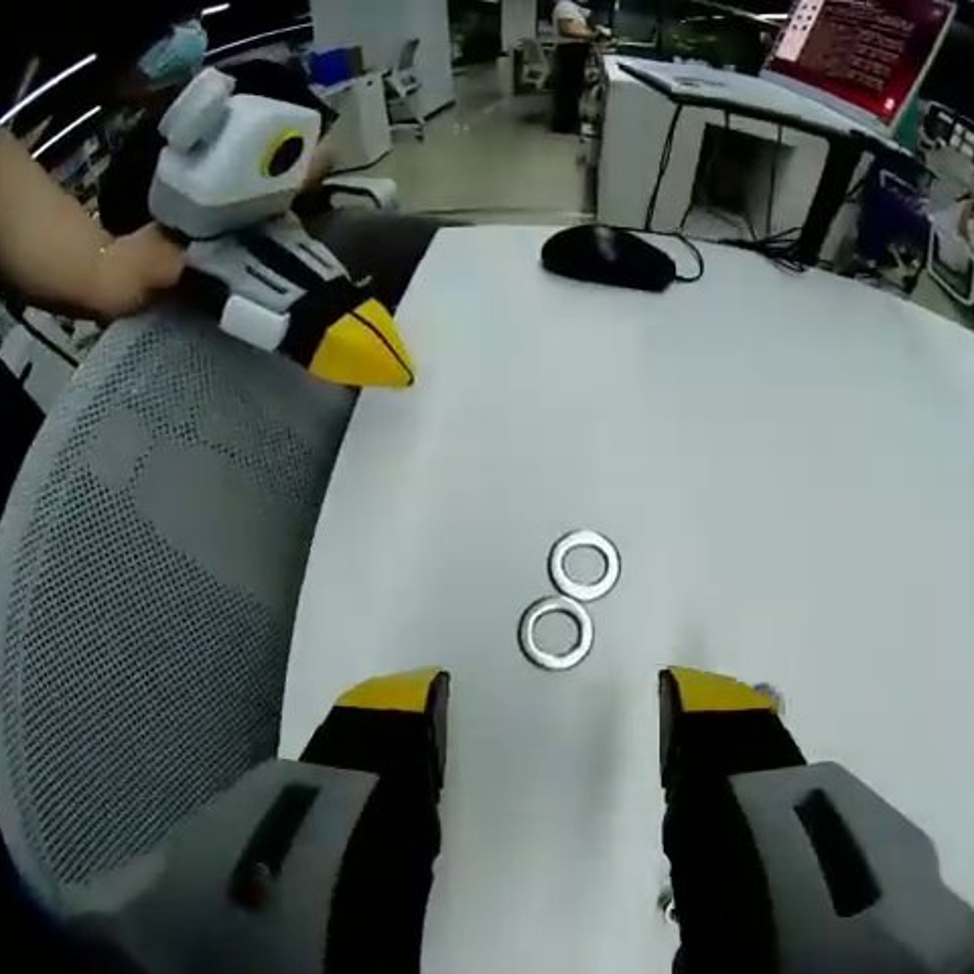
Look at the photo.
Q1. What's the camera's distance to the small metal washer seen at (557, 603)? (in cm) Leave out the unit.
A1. 20.0

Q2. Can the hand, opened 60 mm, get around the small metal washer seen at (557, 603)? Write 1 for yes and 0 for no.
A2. 1

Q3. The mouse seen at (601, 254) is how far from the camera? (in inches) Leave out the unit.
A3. 12.3

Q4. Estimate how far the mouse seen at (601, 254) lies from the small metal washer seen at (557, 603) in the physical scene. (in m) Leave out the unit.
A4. 0.273

